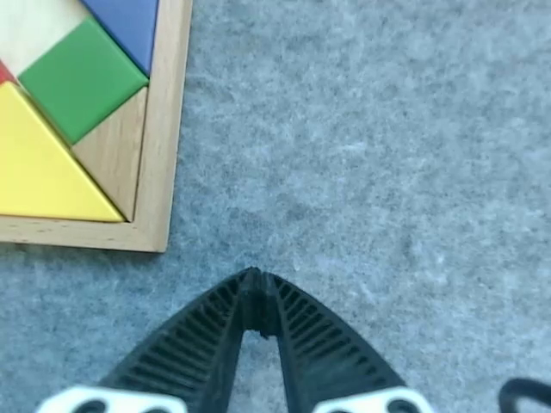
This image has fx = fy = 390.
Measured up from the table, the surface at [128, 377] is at 2 inches.
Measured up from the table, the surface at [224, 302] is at 1 inch.
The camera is 5 inches above the table.
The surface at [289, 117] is 0 inches above the table.
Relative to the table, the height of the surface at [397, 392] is 2 inches.
